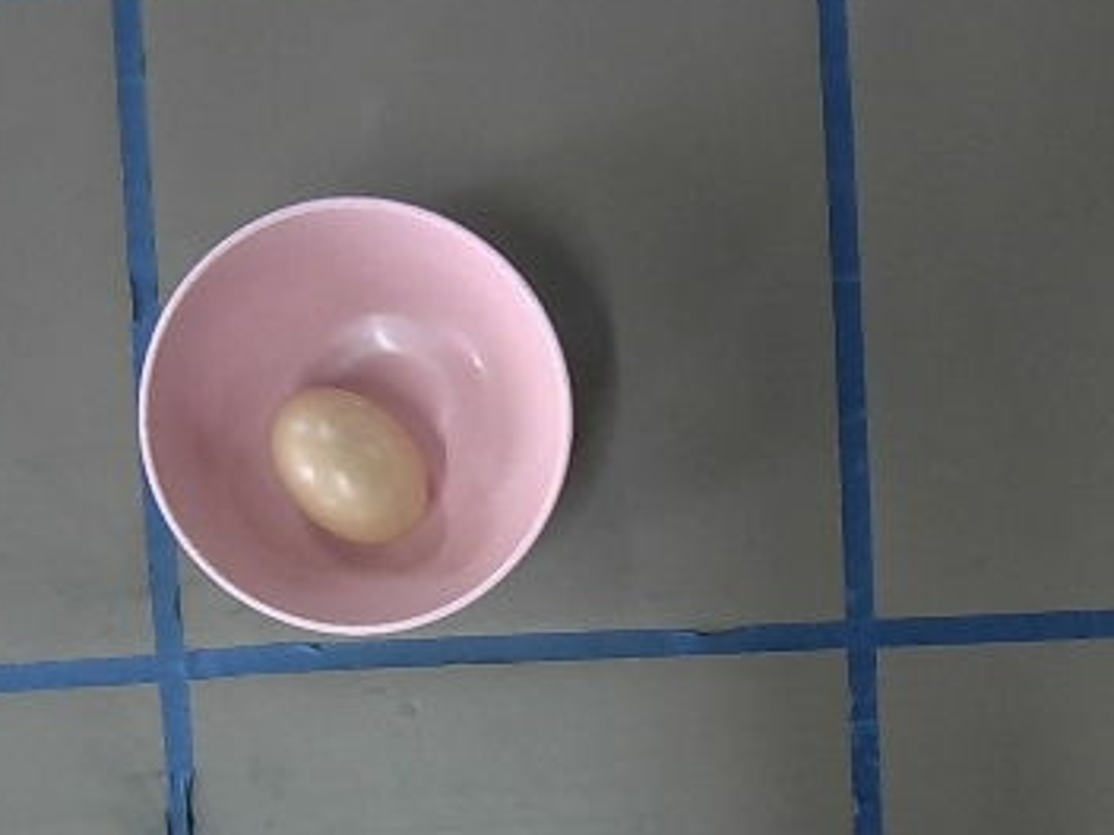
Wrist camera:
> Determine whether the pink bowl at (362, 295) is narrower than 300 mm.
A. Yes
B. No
A.
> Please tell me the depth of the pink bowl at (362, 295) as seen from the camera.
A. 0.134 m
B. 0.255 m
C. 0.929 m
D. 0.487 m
D.
